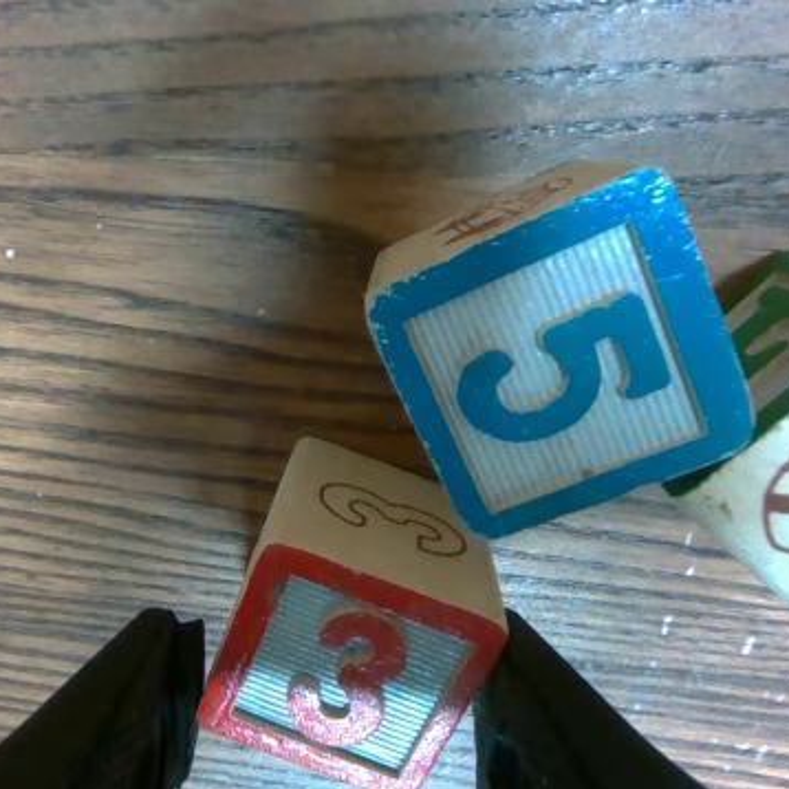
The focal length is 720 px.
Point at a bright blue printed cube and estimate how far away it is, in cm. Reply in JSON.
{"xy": [552, 333], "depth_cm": 6.8}
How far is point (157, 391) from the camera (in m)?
0.108
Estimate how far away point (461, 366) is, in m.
0.070
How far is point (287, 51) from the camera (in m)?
0.090
